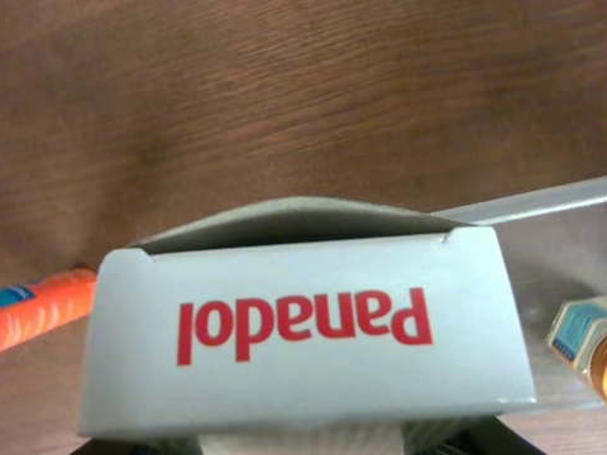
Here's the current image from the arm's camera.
> the depth at the spot at pixel (195, 206)? Give it in cm.
24.0 centimetres.
> I want to know how far the spot at pixel (27, 296) is from the camera. Give it in cm.
20.0 centimetres.
> Is the camera closer to the spot at pixel (176, 269) than to the spot at pixel (277, 154)?
Yes.
> How far into the scene is the spot at pixel (159, 72), counting from the camera? Give it in cm.
23.8 centimetres.
> Guess how far the spot at pixel (39, 30) is from the lens. Give it in cm.
24.9 centimetres.
> What's the spatial distance between the spot at pixel (195, 206) and the spot at pixel (159, 72)? Give it in cm.
8.0 centimetres.
> Estimate the camera's range to the spot at pixel (30, 176). Give it in cm.
25.7 centimetres.
> Roughly how far is the spot at pixel (277, 154) from the spot at pixel (27, 296) in the actual scene? Give it in cm.
14.4 centimetres.
